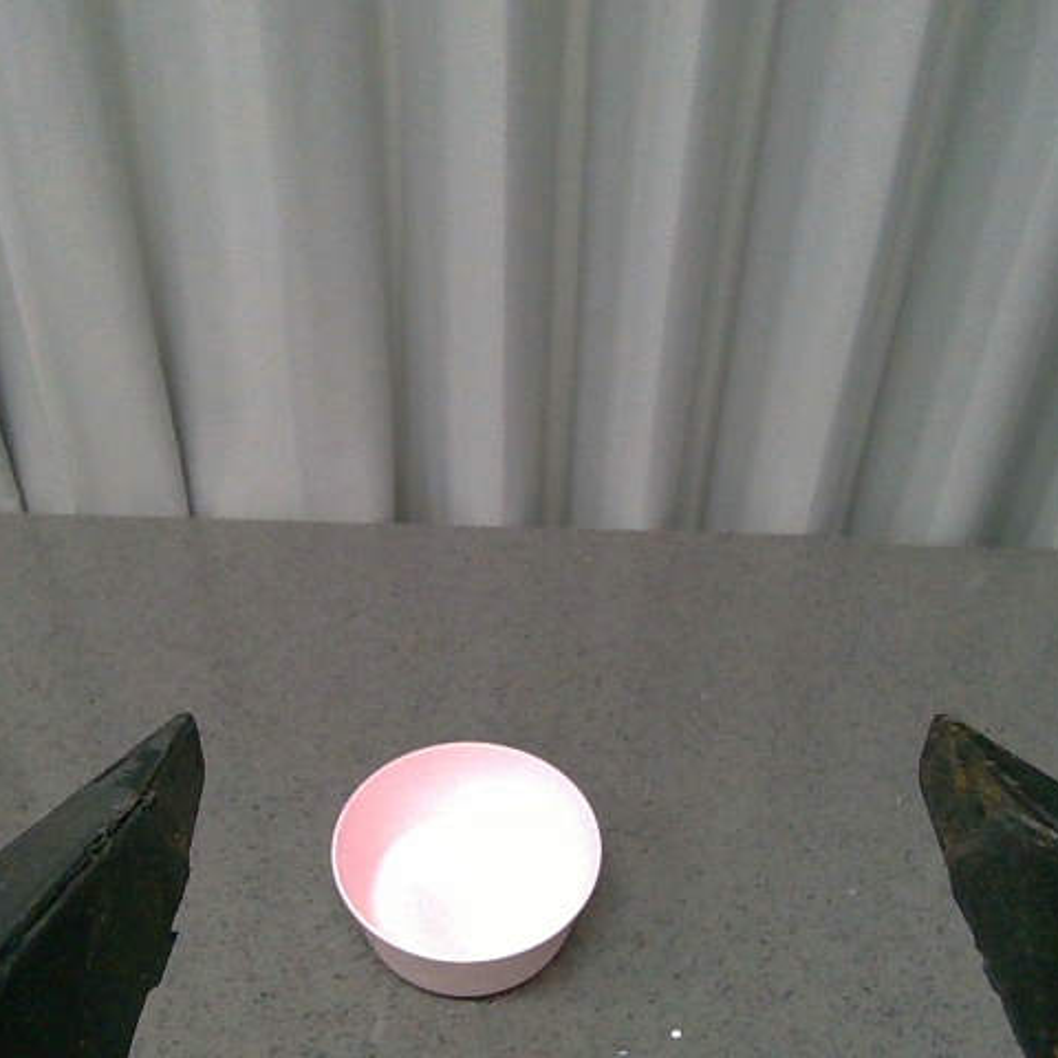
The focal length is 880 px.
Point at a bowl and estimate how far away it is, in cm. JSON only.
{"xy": [468, 865], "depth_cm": 43.9}
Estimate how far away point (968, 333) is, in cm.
66.3
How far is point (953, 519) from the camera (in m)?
0.735
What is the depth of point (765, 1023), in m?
0.371
